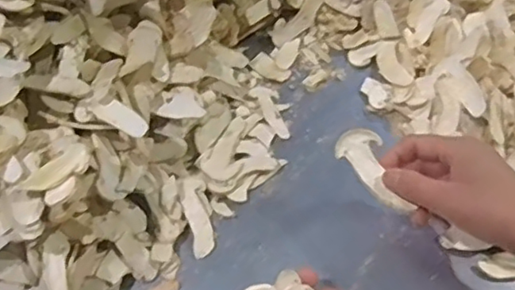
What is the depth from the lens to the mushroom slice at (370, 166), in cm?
49.2
